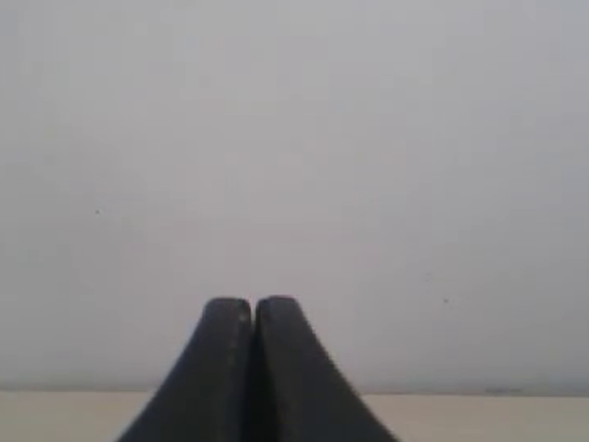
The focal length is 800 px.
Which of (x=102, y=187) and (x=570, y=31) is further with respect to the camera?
(x=102, y=187)

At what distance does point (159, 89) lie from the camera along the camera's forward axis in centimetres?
62.4

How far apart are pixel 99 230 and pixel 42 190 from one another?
0.059m

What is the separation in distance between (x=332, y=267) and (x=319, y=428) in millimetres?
588

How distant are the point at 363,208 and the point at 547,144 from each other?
14.8 centimetres

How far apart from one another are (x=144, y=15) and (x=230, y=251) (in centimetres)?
20.8

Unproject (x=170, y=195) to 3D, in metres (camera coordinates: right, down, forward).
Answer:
(-0.103, -0.021, 0.658)

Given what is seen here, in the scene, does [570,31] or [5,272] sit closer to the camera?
[570,31]

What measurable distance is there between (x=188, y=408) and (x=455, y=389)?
2.119ft

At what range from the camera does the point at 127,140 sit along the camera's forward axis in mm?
643

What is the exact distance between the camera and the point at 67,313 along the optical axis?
0.707 meters

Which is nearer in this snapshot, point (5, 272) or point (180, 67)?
point (180, 67)

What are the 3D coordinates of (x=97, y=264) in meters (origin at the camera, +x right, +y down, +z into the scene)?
(-0.169, 0.038, 0.688)

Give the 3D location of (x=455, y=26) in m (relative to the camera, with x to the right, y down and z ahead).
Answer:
(0.119, -0.144, 0.588)

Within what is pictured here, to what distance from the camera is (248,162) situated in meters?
0.642

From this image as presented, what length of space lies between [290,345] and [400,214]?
0.555 m

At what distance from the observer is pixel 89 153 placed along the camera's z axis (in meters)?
0.649

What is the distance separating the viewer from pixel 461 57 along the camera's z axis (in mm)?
597

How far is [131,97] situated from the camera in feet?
2.061

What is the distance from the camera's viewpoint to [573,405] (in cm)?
67.7

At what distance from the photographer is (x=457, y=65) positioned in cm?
59.9
